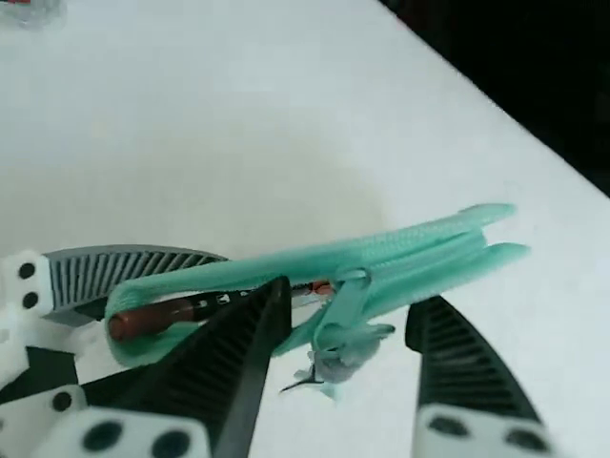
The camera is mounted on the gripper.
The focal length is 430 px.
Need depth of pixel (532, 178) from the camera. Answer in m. Its depth is about 0.448 metres.
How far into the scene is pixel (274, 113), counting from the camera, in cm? 42.0 centimetres.
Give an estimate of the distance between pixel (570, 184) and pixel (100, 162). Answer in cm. I'd say 46.2 centimetres.
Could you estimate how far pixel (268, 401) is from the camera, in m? 0.340 metres.
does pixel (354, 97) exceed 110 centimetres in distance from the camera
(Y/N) N.
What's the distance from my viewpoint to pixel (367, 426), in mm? About 349 millimetres from the camera.
